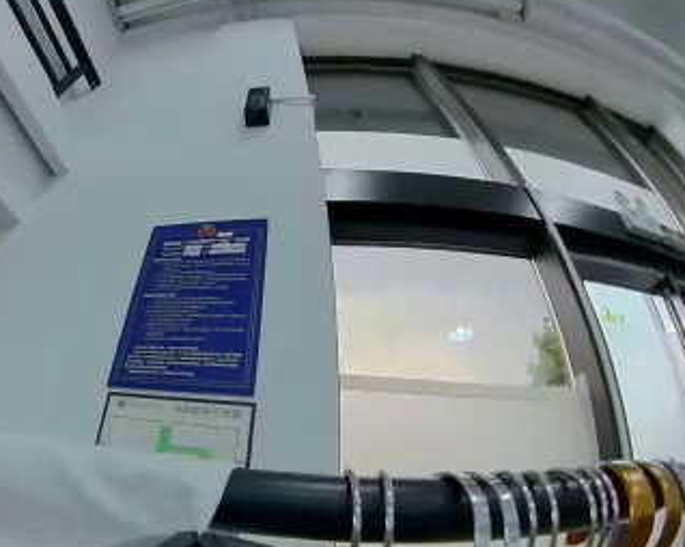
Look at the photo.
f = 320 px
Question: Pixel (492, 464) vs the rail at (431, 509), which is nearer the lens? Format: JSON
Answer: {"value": "rail at (431, 509)"}

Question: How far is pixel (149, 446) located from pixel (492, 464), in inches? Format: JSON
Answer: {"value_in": 34.9}

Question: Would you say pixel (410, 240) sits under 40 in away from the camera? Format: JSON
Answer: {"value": false}

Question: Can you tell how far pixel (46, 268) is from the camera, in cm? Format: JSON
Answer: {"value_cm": 67.1}

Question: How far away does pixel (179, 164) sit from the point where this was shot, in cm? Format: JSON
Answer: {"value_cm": 96.3}

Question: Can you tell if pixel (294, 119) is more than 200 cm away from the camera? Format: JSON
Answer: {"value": false}

